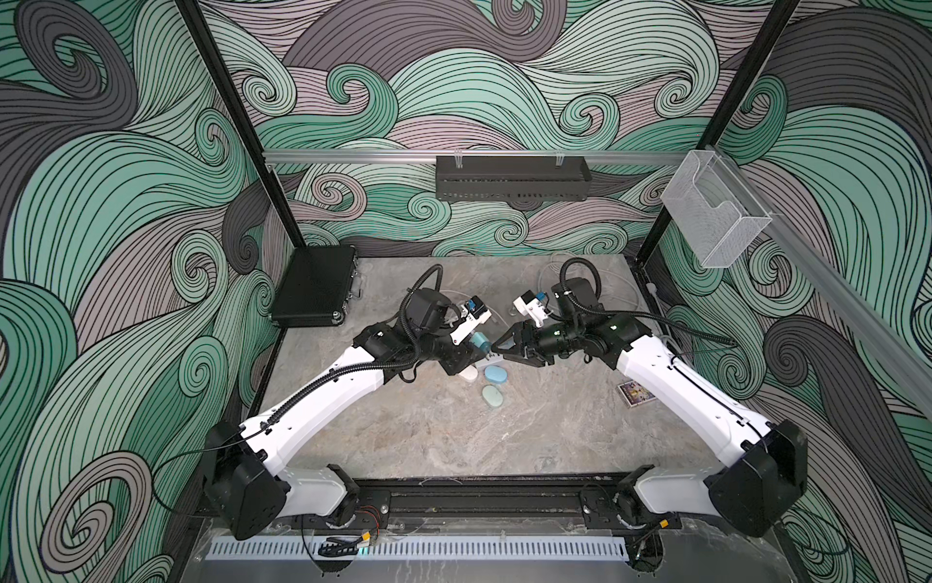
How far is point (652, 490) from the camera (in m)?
0.606
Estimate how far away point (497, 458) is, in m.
0.820
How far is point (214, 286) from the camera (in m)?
0.812
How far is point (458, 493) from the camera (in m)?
0.778
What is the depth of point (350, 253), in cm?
118.1
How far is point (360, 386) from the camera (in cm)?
49.1
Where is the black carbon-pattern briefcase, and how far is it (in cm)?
(317, 283), 109.1 cm
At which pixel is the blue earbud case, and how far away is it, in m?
(494, 373), 0.931 m
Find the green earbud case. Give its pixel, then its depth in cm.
(491, 394), 90.4 cm
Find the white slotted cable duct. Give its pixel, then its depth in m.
(613, 546), 0.712 m
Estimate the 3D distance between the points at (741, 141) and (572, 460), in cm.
85.8
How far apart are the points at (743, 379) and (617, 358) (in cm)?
54.7
